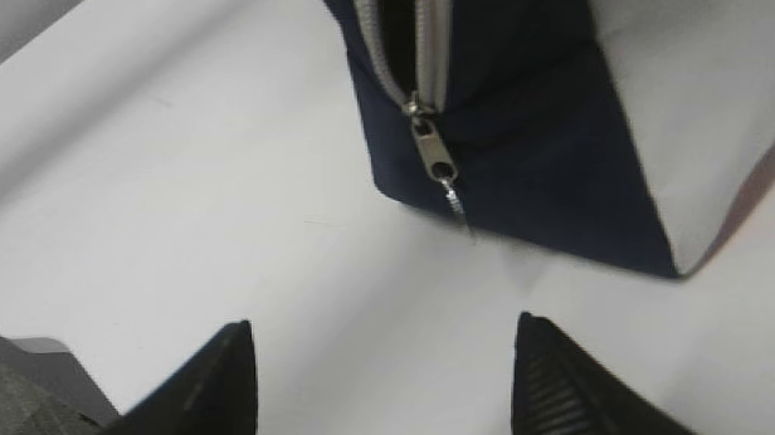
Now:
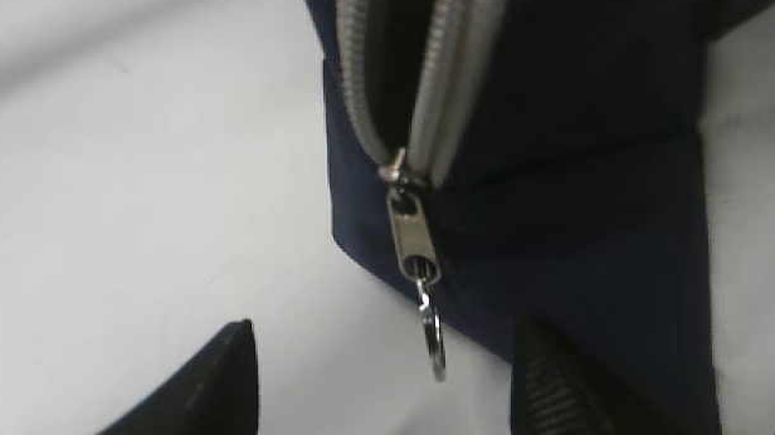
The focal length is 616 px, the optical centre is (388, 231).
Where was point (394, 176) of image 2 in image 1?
[413, 110]
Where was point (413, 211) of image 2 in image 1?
[430, 131]
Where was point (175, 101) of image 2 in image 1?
[217, 118]
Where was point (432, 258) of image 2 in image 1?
[449, 162]
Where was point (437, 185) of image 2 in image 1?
[441, 109]
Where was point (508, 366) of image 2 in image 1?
[524, 245]
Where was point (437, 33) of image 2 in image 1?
[420, 11]
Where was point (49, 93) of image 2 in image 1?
[110, 136]
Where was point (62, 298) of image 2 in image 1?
[176, 281]
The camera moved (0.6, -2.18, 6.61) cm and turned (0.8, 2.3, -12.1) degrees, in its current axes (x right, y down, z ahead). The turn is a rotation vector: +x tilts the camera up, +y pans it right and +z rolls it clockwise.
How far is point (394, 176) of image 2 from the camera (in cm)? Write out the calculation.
Match in image 1: (413, 110)
Lens distortion: small
Without the rotation = (413, 110) rotated by (-0.8, -2.3, 12.1) degrees = (412, 124)
Shift in y = 124 - 176 = -52 px
Pixels from centre = 124 - 231 = -107 px
Depth = (focal length · move down - pixels from centre · move ahead) / shift = (616 · (-2.18) - (-107) · 6.61) / (-52) = (-1342.88 - (-707.27)) / (-52) = -635.61 / (-52) = 12.2 cm
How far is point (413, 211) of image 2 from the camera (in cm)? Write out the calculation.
Match in image 1: (430, 131)
Lens distortion: small
Without the rotation = (430, 131) rotated by (-0.8, -2.3, 12.1) degrees = (424, 148)
Shift in y = 148 - 211 = -63 px
Pixels from centre = 148 - 231 = -83 px
Depth = (focal length · move down - pixels from centre · move ahead) / shift = (616 · (-2.18) - (-83) · 6.61) / (-63) = (-1342.88 - (-548.63)) / (-63) = -794.25 / (-63) = 12.6 cm
